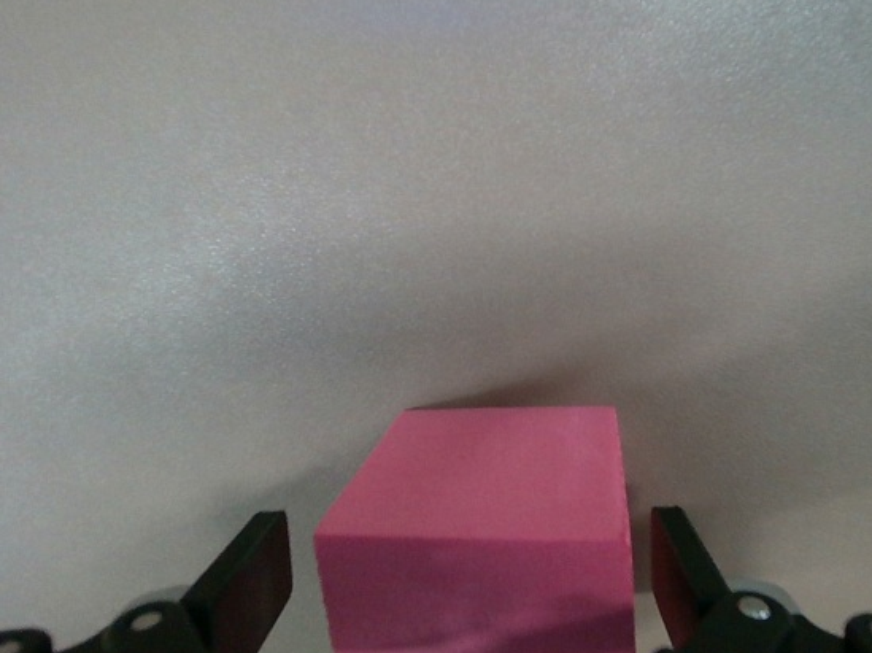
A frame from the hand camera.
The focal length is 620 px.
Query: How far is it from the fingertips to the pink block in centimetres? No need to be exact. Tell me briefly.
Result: Around 6 cm to the pink block.
